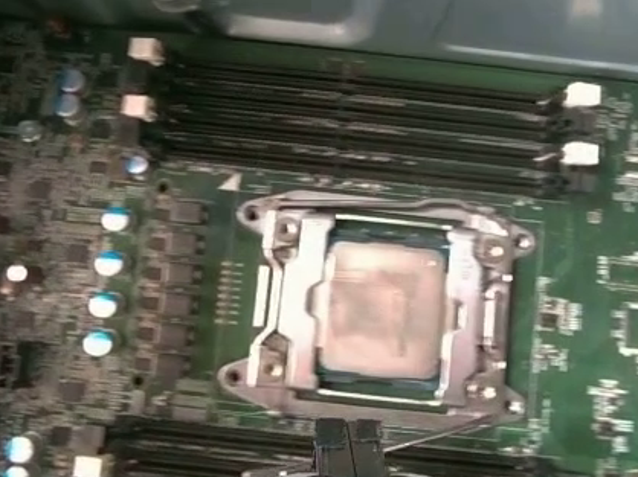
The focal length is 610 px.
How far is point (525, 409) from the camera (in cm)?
20.3
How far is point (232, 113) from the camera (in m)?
0.214
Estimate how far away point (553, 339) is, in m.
0.206
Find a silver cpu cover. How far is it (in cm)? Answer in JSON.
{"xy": [380, 313], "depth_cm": 19.9}
